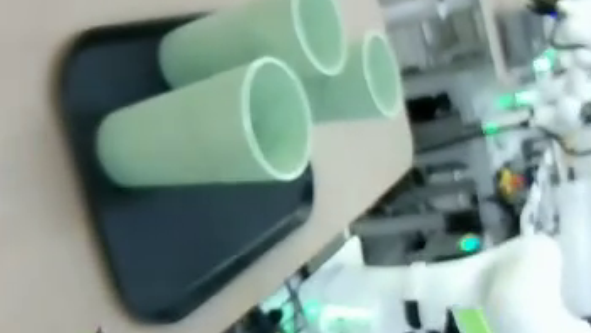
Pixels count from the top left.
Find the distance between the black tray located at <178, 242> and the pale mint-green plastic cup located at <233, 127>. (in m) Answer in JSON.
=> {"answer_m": 0.195}
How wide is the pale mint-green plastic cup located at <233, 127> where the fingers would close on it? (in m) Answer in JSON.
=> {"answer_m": 0.074}
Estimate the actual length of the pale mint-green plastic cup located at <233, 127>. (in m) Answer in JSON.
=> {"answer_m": 0.169}
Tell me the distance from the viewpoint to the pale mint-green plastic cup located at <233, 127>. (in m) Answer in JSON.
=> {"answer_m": 0.408}
